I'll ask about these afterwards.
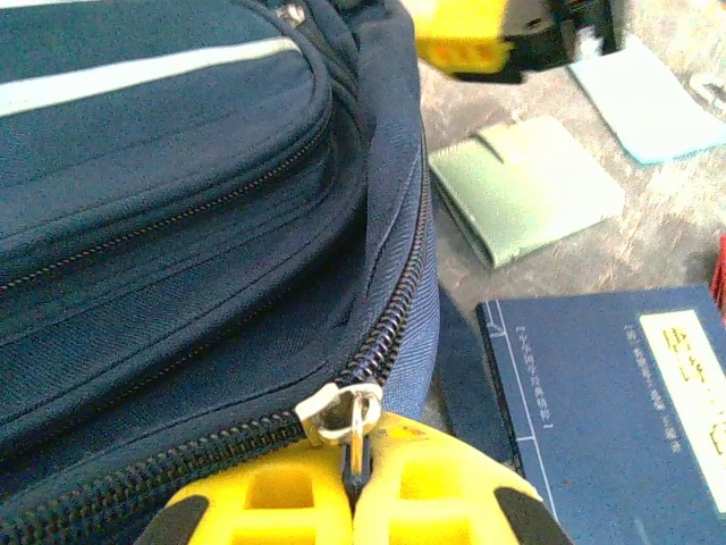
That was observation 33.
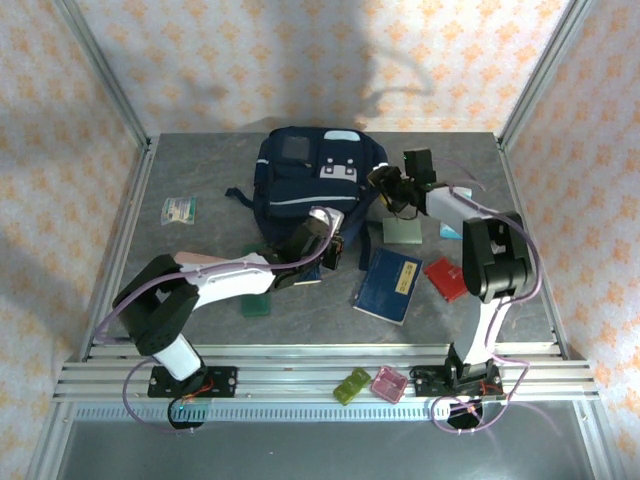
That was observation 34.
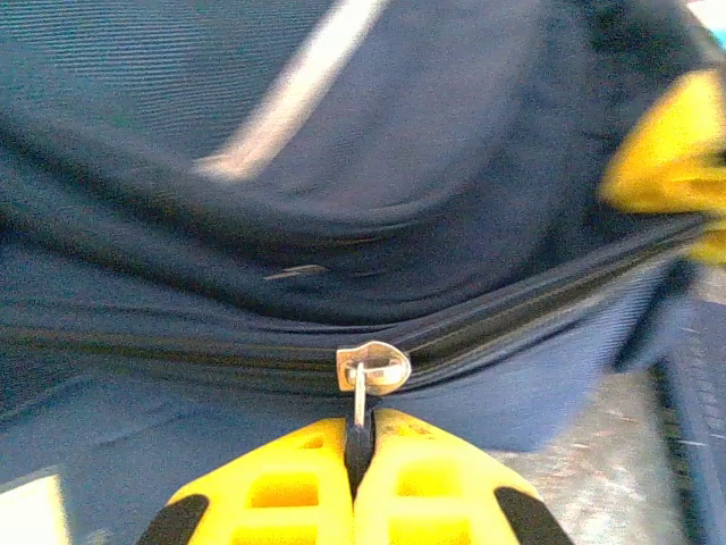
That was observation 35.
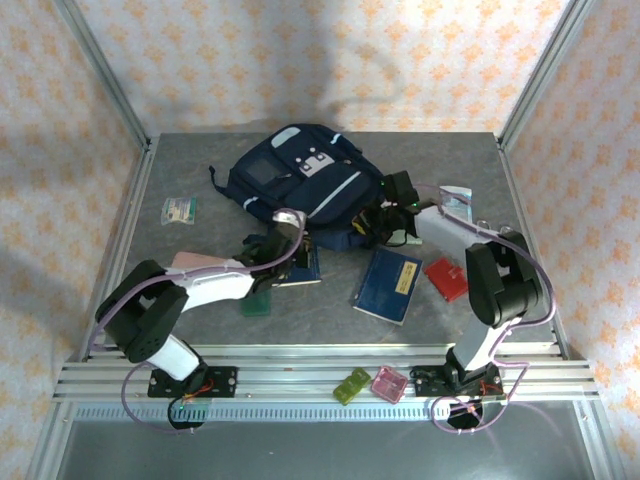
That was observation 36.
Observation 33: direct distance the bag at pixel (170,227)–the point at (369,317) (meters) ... 0.080
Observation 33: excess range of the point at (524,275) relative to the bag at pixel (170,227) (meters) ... 0.119
